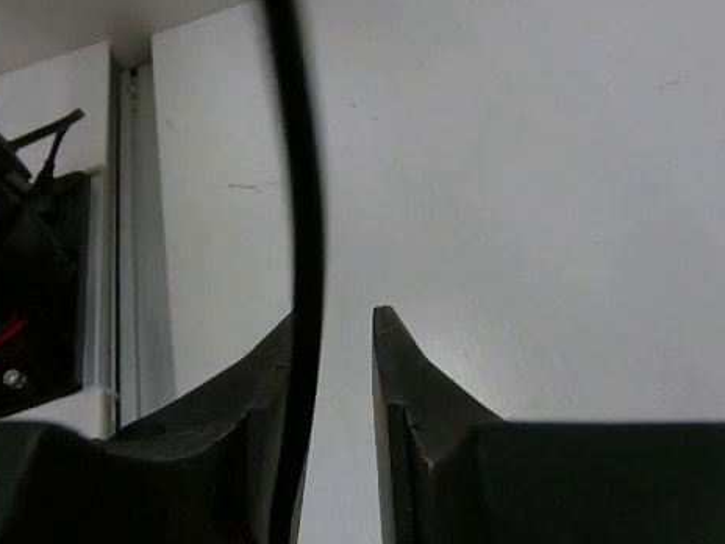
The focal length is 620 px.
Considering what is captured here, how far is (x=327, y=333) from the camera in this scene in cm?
36.2

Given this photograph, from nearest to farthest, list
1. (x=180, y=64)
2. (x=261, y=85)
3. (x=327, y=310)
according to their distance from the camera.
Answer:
(x=327, y=310), (x=261, y=85), (x=180, y=64)

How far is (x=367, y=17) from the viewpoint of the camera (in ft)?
1.786

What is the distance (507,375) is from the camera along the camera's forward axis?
324 mm

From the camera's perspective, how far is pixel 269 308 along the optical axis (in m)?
0.380

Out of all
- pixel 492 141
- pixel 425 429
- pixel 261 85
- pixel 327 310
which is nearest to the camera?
pixel 425 429

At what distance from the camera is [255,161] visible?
1.515ft

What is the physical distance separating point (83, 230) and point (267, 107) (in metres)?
0.172

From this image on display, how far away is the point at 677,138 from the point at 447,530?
0.419 meters

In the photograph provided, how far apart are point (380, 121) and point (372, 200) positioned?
80 mm

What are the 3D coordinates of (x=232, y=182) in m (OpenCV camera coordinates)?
(-0.097, -0.067, 0.454)

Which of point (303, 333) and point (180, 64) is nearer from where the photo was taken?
point (303, 333)

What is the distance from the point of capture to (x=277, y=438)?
8.4 cm

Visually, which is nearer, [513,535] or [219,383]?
[513,535]

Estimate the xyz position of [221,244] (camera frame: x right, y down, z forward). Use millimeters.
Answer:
(-96, -19, 419)

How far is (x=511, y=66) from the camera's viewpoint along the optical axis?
466 millimetres

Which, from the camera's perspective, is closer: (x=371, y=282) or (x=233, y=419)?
(x=233, y=419)

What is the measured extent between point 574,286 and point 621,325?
0.110 ft

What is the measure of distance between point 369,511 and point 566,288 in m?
0.161

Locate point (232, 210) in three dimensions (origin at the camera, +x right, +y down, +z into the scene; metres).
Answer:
(-0.093, -0.044, 0.437)

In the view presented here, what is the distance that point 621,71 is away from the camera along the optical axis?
43.8 centimetres

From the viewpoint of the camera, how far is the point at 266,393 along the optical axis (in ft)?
0.296

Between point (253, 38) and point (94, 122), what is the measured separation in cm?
16.3
